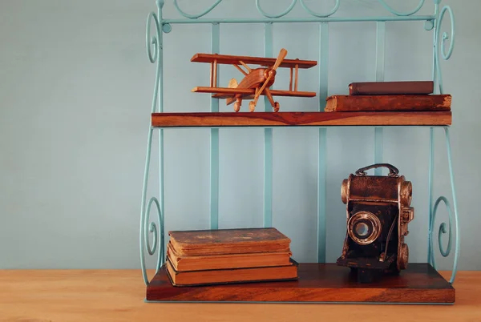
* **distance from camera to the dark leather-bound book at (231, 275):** 1.3m
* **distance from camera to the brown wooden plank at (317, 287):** 1.2m
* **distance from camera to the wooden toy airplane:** 1.3m
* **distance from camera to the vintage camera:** 1.3m
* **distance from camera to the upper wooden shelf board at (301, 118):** 1.3m
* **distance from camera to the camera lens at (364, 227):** 1.3m
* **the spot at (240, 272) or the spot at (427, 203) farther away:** the spot at (427, 203)
